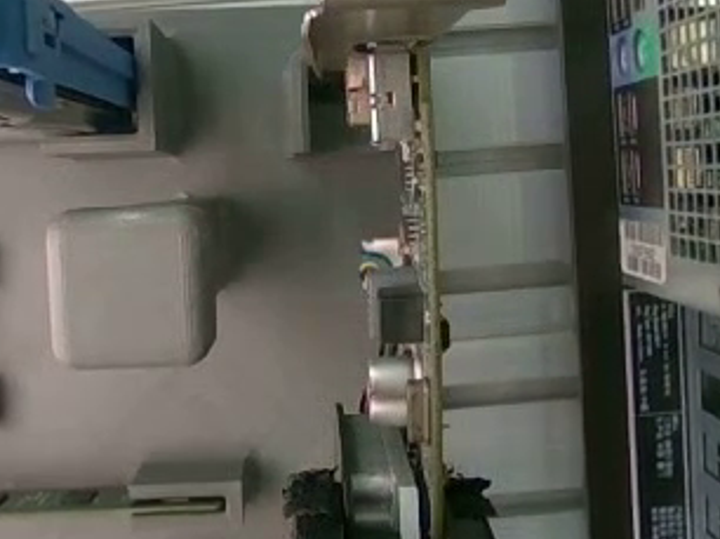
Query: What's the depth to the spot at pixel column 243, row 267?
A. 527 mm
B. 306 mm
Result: B
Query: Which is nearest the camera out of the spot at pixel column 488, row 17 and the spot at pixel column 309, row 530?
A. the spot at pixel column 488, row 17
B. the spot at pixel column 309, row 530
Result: B
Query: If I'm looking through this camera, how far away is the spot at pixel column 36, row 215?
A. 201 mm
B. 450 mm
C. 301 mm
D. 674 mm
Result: C
